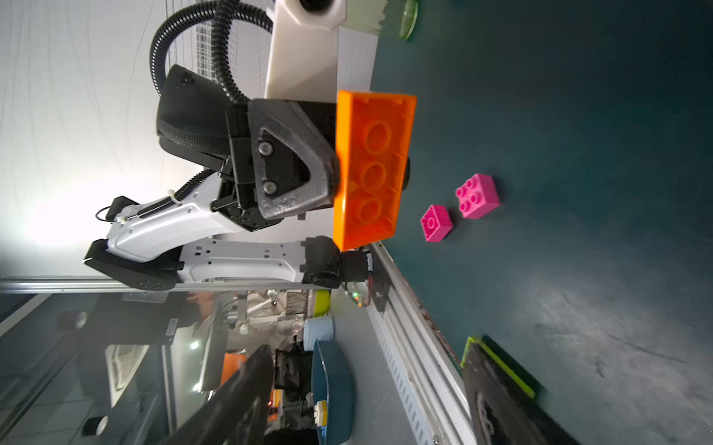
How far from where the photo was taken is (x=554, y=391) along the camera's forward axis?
0.594 feet

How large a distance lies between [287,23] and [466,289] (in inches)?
10.47

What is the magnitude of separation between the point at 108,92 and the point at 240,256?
48.6cm

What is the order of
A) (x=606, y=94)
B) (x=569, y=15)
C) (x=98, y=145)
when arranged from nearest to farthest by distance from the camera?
(x=606, y=94), (x=569, y=15), (x=98, y=145)

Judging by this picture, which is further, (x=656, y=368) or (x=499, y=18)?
(x=499, y=18)

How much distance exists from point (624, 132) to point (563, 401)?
17.3cm

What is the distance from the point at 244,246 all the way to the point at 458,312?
34.6 centimetres

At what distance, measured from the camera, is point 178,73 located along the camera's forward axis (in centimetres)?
18.5

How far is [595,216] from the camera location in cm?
16.7

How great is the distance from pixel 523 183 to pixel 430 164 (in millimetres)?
150

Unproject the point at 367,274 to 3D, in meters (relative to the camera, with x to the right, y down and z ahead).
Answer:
(0.007, 0.107, 0.497)

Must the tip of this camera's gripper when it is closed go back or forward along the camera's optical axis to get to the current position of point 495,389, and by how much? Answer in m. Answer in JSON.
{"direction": "back", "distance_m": 0.017}

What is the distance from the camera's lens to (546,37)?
21.1 cm

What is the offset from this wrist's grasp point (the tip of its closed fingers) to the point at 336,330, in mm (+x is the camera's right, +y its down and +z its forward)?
(-82, 264, 645)

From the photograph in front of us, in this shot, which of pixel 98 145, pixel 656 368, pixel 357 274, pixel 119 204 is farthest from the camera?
pixel 98 145

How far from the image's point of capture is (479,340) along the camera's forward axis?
24.8 cm

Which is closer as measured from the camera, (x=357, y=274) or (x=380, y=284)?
(x=380, y=284)

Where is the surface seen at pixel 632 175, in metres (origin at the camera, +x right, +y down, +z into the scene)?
(0.163, -0.023, 0.152)

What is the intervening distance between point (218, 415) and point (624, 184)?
0.231 m

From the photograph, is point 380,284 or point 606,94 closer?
point 606,94

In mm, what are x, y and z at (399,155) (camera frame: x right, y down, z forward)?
(15, -25, 107)

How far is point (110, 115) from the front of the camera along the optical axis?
0.559 m

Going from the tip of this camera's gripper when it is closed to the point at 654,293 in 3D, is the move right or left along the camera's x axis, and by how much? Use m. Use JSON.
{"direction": "right", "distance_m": 0.160}

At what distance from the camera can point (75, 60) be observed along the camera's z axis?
514mm

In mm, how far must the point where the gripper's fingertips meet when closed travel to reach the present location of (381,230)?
52

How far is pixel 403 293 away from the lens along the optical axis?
1.252ft

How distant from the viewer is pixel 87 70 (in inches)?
20.62
